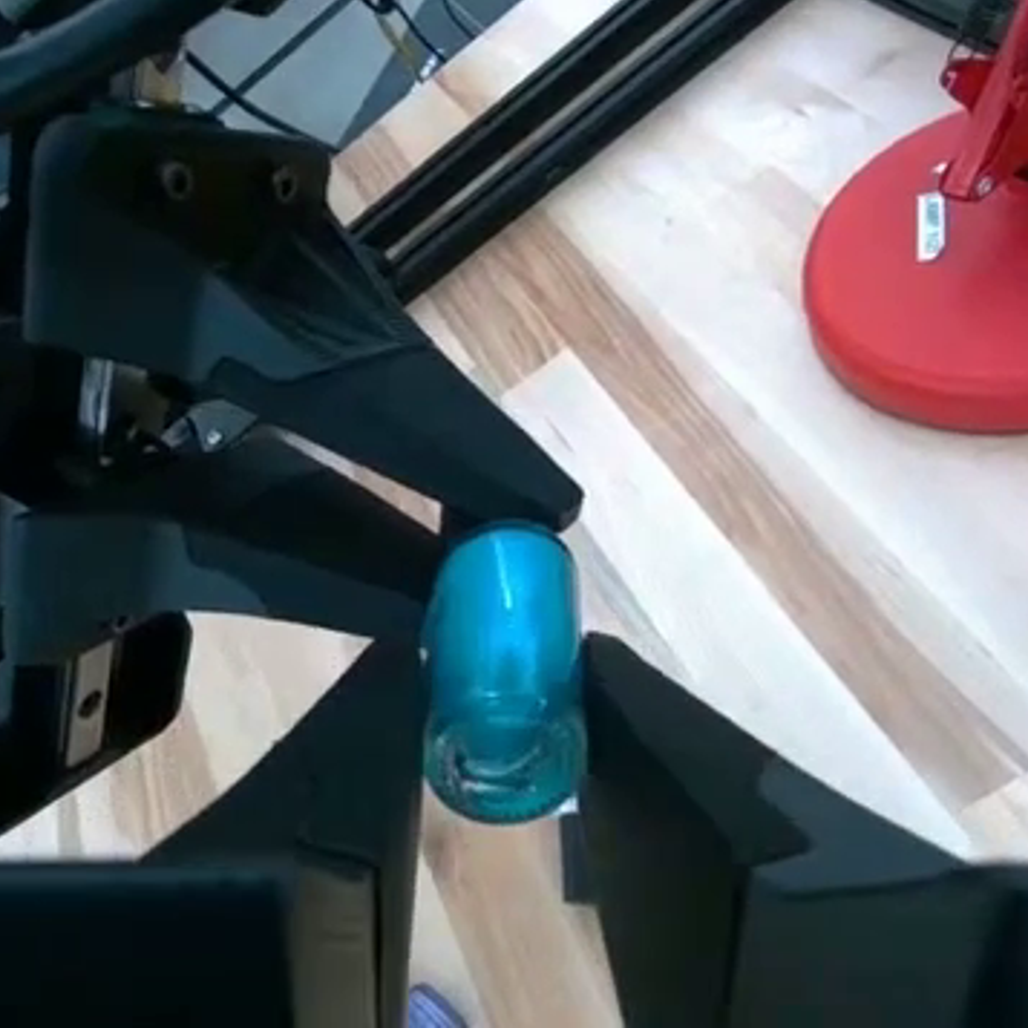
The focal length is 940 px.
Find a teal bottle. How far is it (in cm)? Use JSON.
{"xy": [502, 669], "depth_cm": 9.4}
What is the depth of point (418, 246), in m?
0.545
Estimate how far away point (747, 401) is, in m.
0.405
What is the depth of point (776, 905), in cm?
5.6
